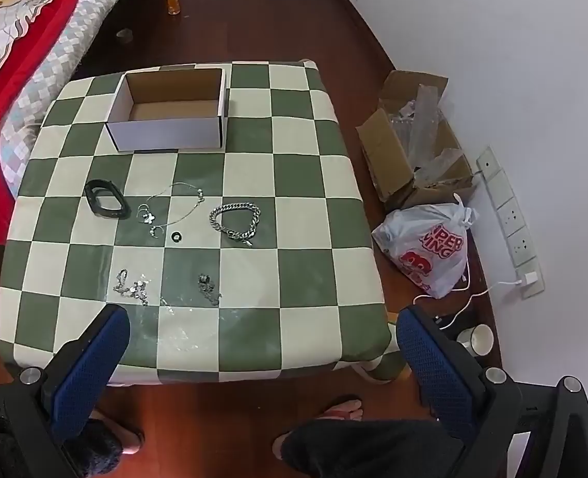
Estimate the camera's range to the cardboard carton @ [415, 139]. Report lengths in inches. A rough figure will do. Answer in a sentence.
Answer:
Along the camera's viewing axis, the cardboard carton @ [415, 139] is 38 inches out.
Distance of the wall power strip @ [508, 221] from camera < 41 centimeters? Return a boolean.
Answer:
False
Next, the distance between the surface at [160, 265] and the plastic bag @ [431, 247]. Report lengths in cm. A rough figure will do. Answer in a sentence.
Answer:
A string stretched from the surface at [160, 265] to the plastic bag @ [431, 247] would measure 66 centimeters.
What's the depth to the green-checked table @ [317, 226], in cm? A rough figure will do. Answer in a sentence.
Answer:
Measured from the camera, the green-checked table @ [317, 226] is 45 centimeters away.
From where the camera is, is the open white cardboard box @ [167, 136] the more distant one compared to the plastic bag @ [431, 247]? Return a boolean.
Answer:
False
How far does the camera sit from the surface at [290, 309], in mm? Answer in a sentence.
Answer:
The surface at [290, 309] appears at a camera distance of 395 millimeters.
